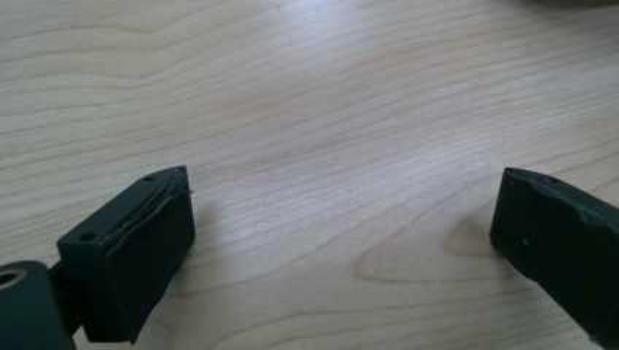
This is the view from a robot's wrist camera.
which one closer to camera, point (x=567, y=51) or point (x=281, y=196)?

point (x=281, y=196)

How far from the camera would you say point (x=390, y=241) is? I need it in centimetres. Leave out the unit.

9.6

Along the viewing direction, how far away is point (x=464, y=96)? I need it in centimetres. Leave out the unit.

11.8

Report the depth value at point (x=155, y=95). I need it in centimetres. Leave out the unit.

12.0

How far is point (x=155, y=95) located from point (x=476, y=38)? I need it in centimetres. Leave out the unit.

13.1

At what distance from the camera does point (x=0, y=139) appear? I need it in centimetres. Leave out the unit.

11.3

